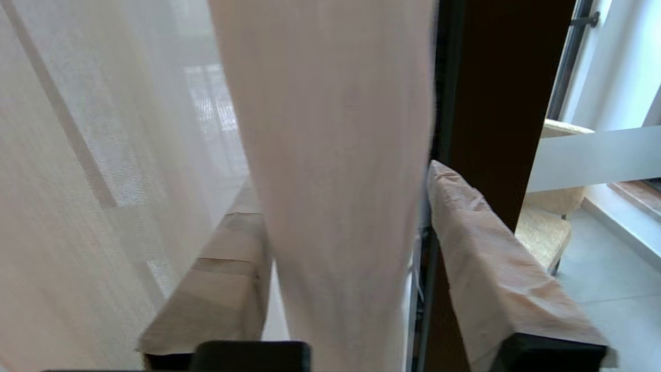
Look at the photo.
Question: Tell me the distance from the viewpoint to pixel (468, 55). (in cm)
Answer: 27.3 centimetres or so.

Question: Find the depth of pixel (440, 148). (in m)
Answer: Looks like 0.315 metres.

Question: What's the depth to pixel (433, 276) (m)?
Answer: That's 0.381 metres.

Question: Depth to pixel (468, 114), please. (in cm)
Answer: About 29.6 centimetres from the camera.

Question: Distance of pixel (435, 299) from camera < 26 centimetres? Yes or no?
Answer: No

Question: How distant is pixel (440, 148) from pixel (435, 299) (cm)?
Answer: About 18.3 centimetres apart.

